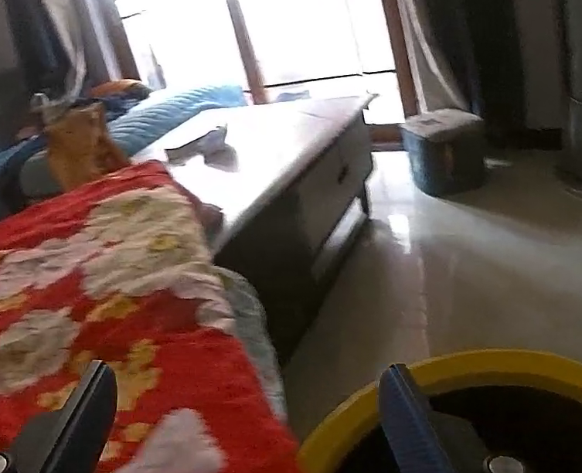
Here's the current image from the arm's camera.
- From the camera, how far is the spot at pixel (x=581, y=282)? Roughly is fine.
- 1.1 m.
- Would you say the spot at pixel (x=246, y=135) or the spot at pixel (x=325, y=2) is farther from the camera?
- The spot at pixel (x=325, y=2) is deeper.
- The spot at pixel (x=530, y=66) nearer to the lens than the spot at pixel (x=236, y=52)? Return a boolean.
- True
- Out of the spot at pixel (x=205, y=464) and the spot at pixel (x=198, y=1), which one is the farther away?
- It's the spot at pixel (x=198, y=1).
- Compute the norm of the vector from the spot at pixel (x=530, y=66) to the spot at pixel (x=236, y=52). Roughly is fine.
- 1.5 m
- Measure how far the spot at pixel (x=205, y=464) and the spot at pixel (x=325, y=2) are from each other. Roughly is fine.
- approx 2.3 m
